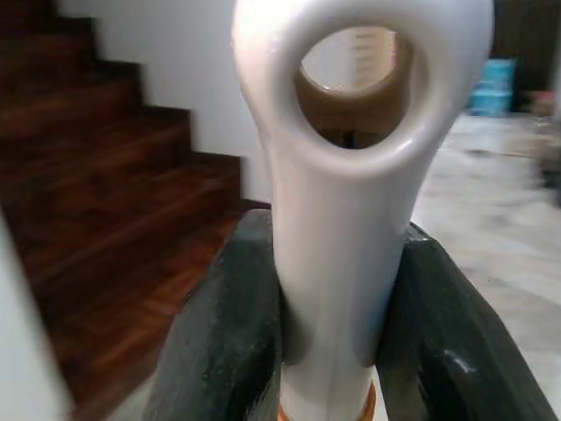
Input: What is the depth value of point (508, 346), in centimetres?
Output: 6.2
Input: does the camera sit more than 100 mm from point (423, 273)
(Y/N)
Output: N.
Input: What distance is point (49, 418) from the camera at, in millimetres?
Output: 817
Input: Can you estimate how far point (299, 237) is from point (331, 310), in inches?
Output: 0.6
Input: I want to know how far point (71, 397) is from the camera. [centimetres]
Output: 84.7
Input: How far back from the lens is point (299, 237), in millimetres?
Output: 62
